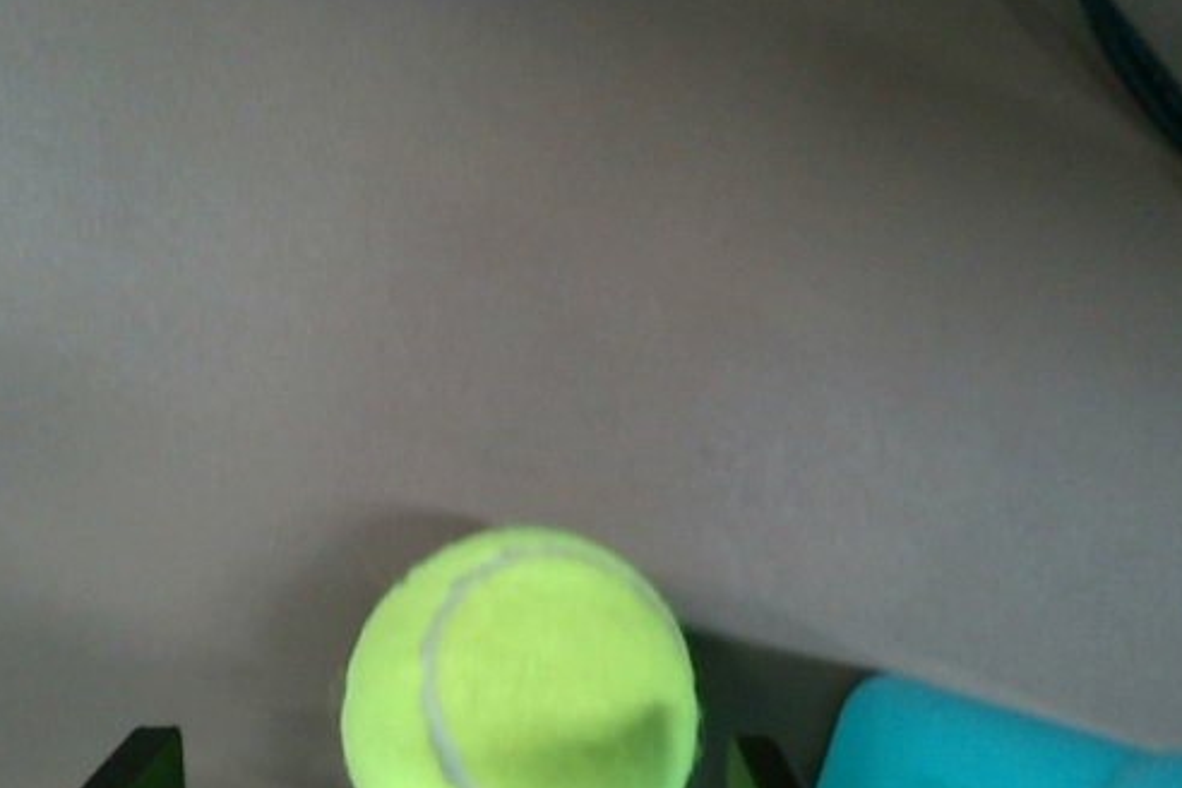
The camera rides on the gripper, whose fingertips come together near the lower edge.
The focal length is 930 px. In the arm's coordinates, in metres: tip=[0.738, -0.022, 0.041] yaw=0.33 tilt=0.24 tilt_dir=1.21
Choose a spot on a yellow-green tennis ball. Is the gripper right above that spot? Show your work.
Yellow-green tennis ball: at (522, 717)
Where the gripper would land: (463, 753)
Error right in the image ≈ 0.008 m
Error up in the image ≈ 0.009 m
Image right, in the arm's axes = (cos(yaw), sin(yaw)) = (cos(0.33), sin(0.33)) = (0.946, 0.324)
Image up, in the arm's axes = (-sin(yaw), cos(yaw)) = (-0.324, 0.946)
Move = error right × image right + error up × image up = 0.008 × (0.946, 0.324) + 0.009 × (-0.324, 0.946) = (0.005, 0.011) m
Target = tip + move = (0.738, -0.022) + (0.005, 0.011) = (0.743, -0.011) m
Length of the move = √(0.005² + 0.011²) = 0.012 m
Lined up (within 0.02 m)? 0.012 < 0.02, so yes
